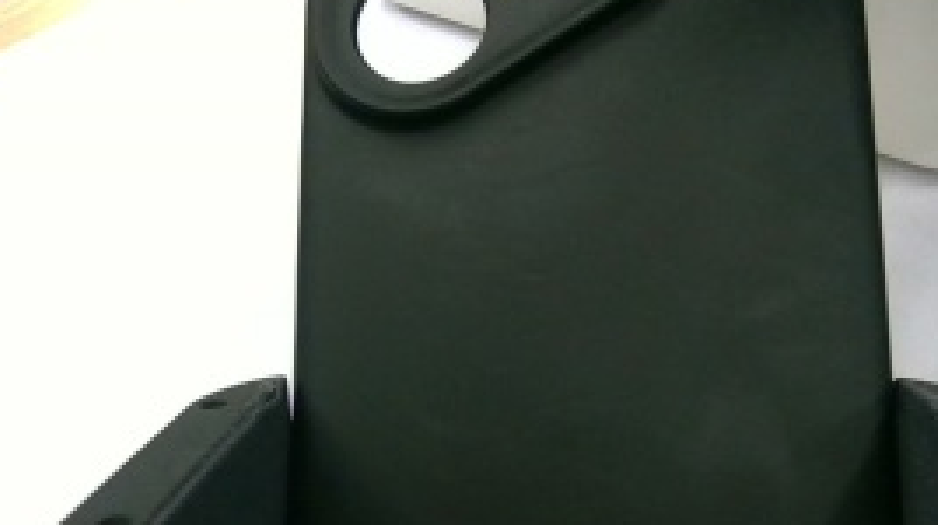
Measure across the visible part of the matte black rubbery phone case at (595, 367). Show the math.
Actual span ≈ 6.8 cm
Endpoints: (299, 367), (887, 367)
Apparent span = 887 - 299 = 588 px
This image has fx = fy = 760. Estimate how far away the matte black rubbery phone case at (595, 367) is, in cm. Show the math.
Depth = focal length · actual span / apparent span = 760 · 6.8 / 588 = 8.8 cm
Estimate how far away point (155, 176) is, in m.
0.278
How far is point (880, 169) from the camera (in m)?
0.270
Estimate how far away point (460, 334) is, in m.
0.087
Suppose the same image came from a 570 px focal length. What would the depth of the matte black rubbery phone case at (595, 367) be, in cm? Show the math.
Depth = focal length · actual span / apparent span = 570 · 6.8 / 588 = 6.6 cm
